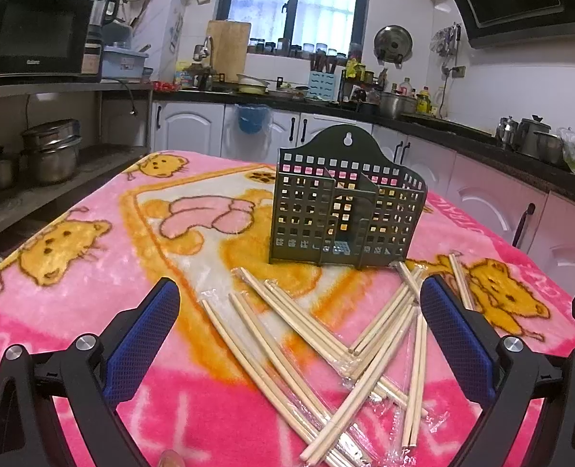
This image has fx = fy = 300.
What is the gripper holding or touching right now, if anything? Nothing, it's empty
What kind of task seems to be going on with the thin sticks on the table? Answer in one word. Sorting
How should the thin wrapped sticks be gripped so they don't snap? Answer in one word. Gently
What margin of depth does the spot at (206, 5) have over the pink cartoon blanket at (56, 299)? 139.9 cm.
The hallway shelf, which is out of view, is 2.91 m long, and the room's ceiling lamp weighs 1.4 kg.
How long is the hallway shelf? The hallway shelf is 2.91 m long.
